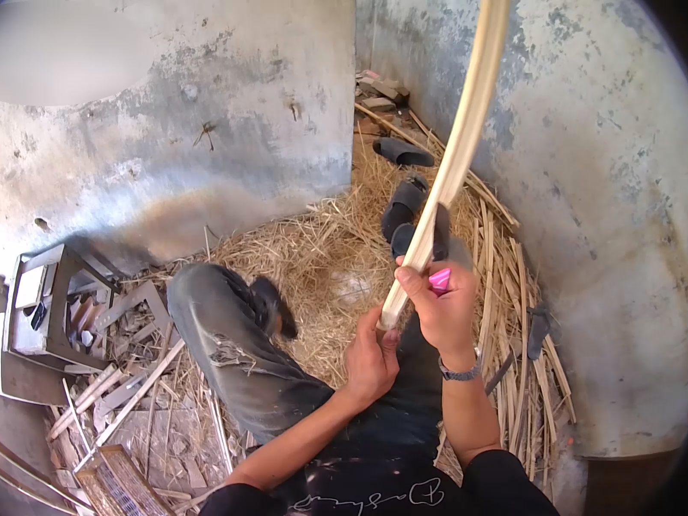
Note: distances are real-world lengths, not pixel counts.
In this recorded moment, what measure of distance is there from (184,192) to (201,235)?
24.3cm

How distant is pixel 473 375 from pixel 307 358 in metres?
0.644

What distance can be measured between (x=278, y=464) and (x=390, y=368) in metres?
0.230

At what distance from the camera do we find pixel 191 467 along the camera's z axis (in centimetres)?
62.0

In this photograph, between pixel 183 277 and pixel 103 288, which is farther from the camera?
pixel 103 288

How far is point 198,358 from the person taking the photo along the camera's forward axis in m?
0.344

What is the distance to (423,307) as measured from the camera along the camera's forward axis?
272 mm

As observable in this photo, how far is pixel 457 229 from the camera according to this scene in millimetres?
979

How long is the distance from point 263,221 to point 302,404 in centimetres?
75.6

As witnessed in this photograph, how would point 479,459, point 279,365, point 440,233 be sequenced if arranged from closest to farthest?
point 440,233 → point 479,459 → point 279,365

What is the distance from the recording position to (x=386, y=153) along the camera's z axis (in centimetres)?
107.8

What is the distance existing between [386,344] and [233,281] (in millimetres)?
254

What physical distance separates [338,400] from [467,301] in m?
0.239

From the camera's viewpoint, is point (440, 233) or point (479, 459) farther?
point (479, 459)

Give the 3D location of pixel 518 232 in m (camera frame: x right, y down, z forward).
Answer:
(0.758, -0.108, 0.964)

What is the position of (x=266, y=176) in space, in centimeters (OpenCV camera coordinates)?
(-25.6, -27.5, 83.8)

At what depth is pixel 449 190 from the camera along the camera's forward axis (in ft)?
0.735

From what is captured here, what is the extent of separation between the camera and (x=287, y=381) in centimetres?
41.3

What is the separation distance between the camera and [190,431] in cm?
68.6

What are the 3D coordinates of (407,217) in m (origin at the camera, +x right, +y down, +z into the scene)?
(0.261, -0.164, 1.053)

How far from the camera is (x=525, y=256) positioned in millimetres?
963

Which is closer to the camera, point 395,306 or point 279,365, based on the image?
point 395,306

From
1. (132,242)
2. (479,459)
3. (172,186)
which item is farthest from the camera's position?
(132,242)
